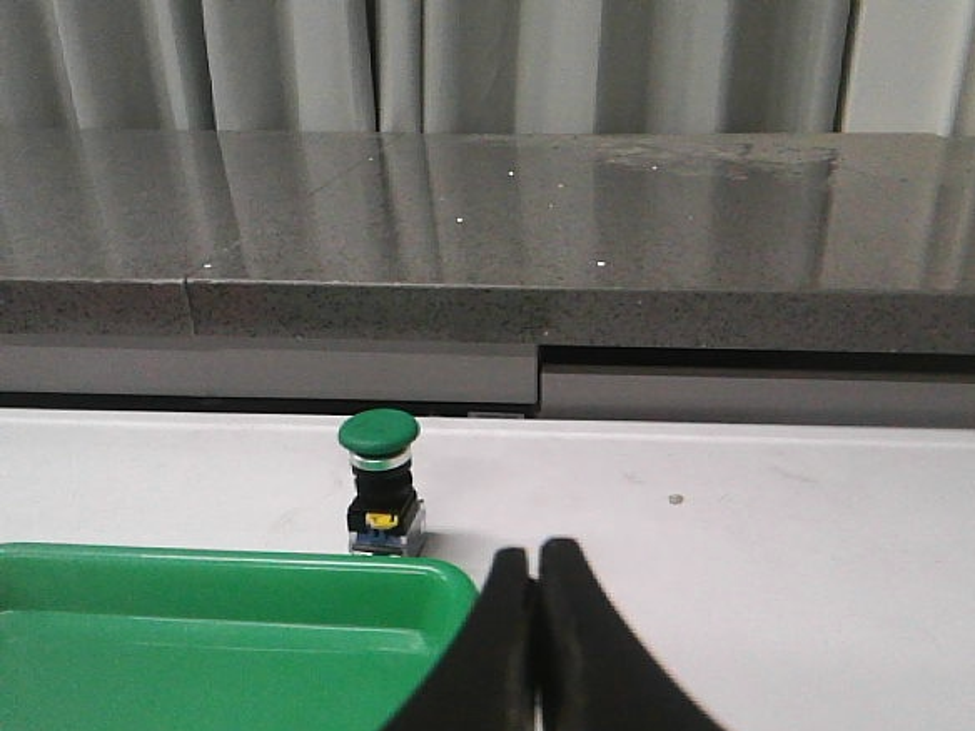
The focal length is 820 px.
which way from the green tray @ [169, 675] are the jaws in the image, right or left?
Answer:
Right.
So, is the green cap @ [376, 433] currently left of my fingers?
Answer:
Yes.
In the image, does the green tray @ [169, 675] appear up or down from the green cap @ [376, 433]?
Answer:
Down.
